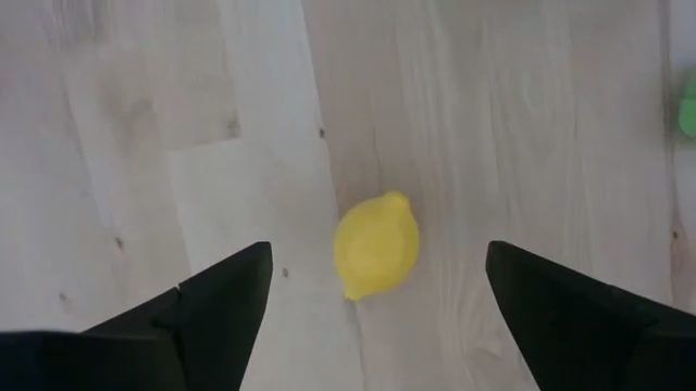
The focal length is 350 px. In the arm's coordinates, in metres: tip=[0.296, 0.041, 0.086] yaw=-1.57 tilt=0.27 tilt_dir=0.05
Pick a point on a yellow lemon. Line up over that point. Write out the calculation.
Yellow lemon: at (375, 237)
Where the gripper would land: (374, 230)
Error right in the image ≈ 0.000 m
Error up in the image ≈ -0.003 m
Image right, in the arm's axes = (cos(yaw), sin(yaw)) = (cos(-1.57), sin(-1.57)) = (0.001, -1.000)
Image up, in the arm's axes = (-sin(yaw), cos(yaw)) = (1.000, 0.001)
Move = error right × image right + error up × image up = 0.000 × (0.001, -1.000) + (-0.003) × (1.000, 0.001) = (-0.003, 0.000) m
Target = tip + move = (0.296, 0.041) + (-0.003, 0.000) = (0.293, 0.041) m
Length of the move = √((-0.003)² + 0.000²) = 0.003 m
Lined up to begin with (within 0.02 m)? 0.003 < 0.02, so yes
